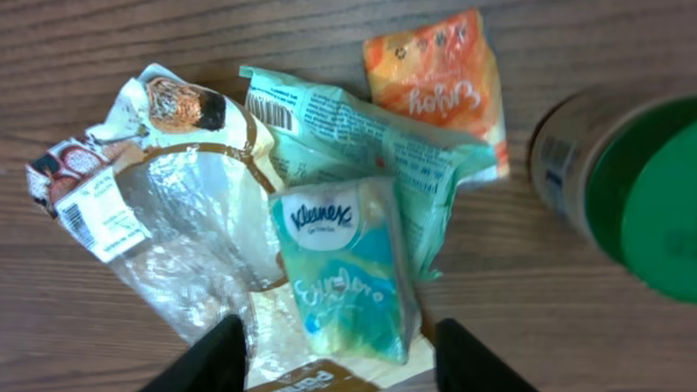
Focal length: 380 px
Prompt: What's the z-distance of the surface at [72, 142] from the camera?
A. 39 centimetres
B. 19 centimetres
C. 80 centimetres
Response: B. 19 centimetres

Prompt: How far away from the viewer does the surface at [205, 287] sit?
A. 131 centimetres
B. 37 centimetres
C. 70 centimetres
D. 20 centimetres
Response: D. 20 centimetres

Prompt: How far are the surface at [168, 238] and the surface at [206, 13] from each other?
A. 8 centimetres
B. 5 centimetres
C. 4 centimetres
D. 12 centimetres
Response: D. 12 centimetres

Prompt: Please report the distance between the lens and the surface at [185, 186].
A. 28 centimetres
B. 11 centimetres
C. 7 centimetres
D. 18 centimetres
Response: D. 18 centimetres

